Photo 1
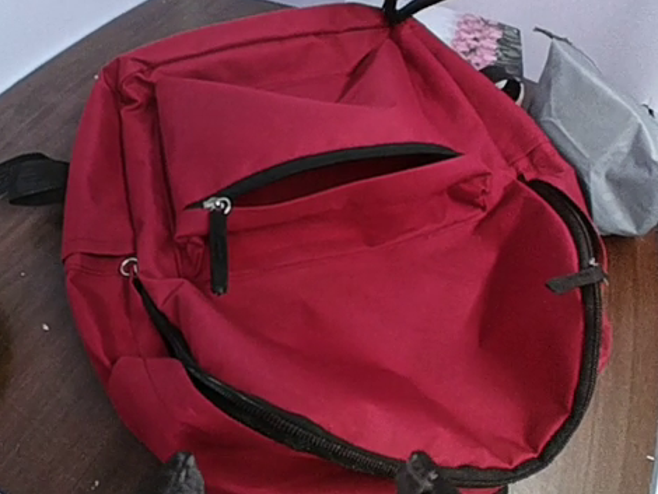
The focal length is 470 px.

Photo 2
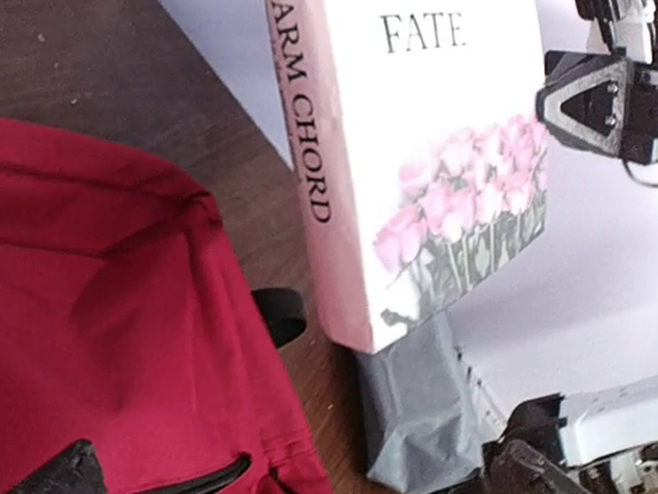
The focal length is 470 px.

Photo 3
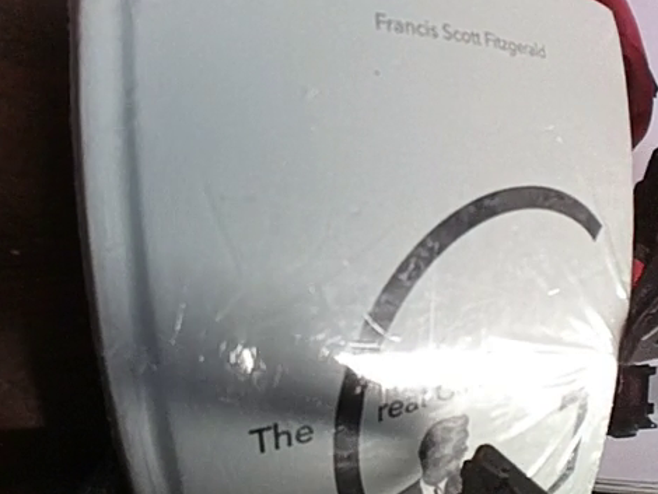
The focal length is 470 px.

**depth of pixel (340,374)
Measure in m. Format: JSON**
{"value_m": 0.083}

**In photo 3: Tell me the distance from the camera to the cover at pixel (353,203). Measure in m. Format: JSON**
{"value_m": 0.083}

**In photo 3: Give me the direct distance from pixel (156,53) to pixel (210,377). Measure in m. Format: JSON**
{"value_m": 0.053}

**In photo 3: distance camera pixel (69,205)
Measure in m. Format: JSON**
{"value_m": 0.084}

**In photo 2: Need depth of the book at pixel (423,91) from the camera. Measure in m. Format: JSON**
{"value_m": 0.174}

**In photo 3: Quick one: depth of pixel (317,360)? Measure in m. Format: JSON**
{"value_m": 0.081}

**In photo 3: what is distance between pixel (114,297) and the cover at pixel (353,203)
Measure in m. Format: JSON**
{"value_m": 0.043}

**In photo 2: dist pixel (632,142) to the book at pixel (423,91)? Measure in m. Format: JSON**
{"value_m": 0.173}

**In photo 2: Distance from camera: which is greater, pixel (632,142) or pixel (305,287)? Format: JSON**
{"value": "pixel (305,287)"}

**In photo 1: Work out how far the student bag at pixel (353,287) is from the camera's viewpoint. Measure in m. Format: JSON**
{"value_m": 0.297}

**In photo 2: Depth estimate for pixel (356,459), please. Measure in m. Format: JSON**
{"value_m": 0.396}

